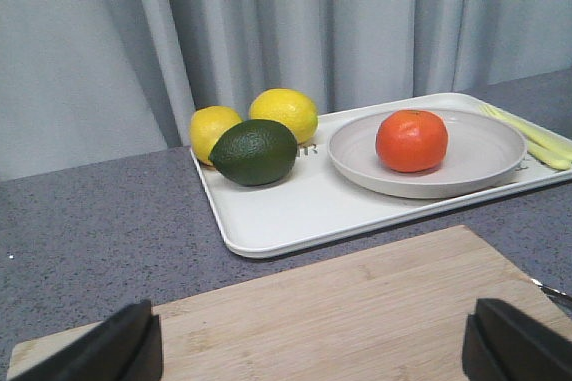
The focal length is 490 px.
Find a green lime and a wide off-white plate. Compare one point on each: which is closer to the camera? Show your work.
Green lime: pixel (254, 154), depth ≈ 46.3 cm
Wide off-white plate: pixel (487, 149), depth ≈ 53.1 cm
Compare the depths: 46.3 < 53.1
Answer: green lime
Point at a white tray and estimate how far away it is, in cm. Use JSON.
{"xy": [314, 207], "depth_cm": 45.8}
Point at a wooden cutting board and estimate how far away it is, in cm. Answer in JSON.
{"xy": [318, 370], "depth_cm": 27.6}
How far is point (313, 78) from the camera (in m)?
0.65
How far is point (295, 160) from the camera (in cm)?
49.9
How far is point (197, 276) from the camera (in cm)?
38.2
